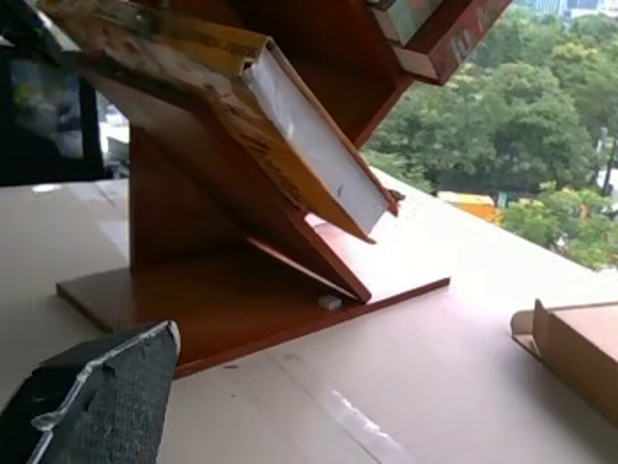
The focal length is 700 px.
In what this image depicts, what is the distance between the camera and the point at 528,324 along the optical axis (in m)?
0.52

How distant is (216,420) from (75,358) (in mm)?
341

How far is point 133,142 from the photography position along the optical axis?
1.834 ft

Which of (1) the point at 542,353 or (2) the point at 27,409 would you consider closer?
(2) the point at 27,409

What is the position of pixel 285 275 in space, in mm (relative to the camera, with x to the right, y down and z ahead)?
(-19, 37, 591)

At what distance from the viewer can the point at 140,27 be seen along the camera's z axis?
15.56 inches

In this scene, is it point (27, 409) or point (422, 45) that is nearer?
point (27, 409)

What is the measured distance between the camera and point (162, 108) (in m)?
0.45

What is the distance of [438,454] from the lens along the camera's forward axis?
15.37 inches

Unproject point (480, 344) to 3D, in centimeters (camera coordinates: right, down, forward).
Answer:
(12.8, 8.4, 51.1)

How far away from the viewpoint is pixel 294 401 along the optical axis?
432mm

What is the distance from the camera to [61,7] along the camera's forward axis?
460 mm

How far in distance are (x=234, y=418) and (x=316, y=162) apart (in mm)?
159

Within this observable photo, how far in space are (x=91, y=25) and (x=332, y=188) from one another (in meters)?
0.18

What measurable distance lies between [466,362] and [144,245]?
0.28 metres

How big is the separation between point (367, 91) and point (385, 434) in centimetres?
24.5

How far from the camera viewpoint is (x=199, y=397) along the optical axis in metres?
0.43

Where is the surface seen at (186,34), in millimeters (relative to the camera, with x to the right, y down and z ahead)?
(-62, -101, 368)

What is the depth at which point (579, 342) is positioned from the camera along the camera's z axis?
1.476 ft

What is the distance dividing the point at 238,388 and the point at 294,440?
0.205 feet
